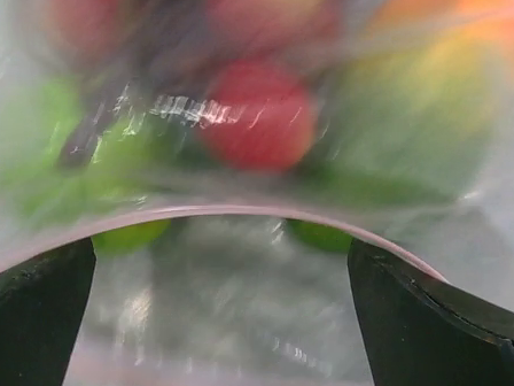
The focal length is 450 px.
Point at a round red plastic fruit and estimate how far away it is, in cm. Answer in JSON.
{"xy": [257, 126], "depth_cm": 19.5}
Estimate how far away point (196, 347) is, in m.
0.192
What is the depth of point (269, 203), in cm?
19.9
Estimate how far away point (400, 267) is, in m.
0.115
